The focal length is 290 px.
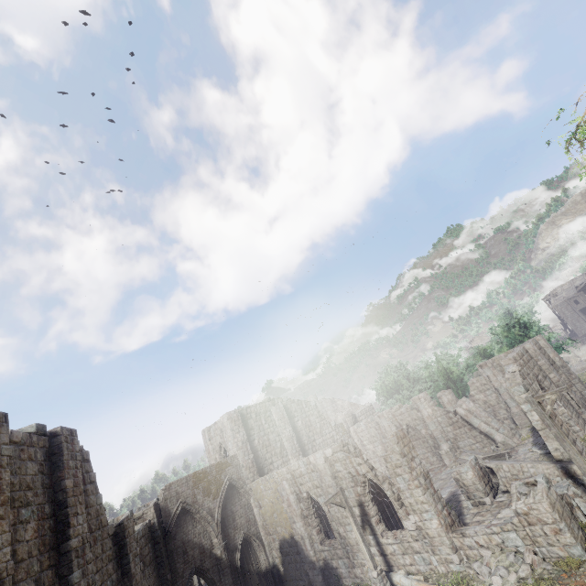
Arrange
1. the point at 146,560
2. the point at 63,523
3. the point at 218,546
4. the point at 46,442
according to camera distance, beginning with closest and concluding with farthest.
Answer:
the point at 63,523, the point at 46,442, the point at 146,560, the point at 218,546

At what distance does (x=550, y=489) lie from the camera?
1125 centimetres

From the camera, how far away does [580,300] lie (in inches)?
2421

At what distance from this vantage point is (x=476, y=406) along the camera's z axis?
83.7ft

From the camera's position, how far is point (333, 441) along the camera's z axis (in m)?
31.8

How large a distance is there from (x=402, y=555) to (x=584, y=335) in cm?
7132

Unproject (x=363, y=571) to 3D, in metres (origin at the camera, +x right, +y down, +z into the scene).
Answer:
(3.90, 15.31, 16.09)

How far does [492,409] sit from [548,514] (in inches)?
816

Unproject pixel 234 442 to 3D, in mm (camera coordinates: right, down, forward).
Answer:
(-5063, 13037, 25516)

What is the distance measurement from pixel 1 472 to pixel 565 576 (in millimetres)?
17860

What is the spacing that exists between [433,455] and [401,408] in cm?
475

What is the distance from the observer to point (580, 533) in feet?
34.7

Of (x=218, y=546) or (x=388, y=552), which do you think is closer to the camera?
(x=388, y=552)

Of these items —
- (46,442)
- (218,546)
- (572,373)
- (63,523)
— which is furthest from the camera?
(572,373)

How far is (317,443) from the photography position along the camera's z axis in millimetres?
30516

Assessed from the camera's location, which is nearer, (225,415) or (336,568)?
(336,568)

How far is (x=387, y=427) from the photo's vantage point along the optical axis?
30344mm

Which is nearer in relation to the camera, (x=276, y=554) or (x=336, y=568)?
(x=336, y=568)

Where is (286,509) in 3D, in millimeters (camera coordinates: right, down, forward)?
(-486, 15312, 20719)

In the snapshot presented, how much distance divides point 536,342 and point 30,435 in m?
33.5

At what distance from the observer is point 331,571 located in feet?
59.6

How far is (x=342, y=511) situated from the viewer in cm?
1703

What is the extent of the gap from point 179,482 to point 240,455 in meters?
5.47
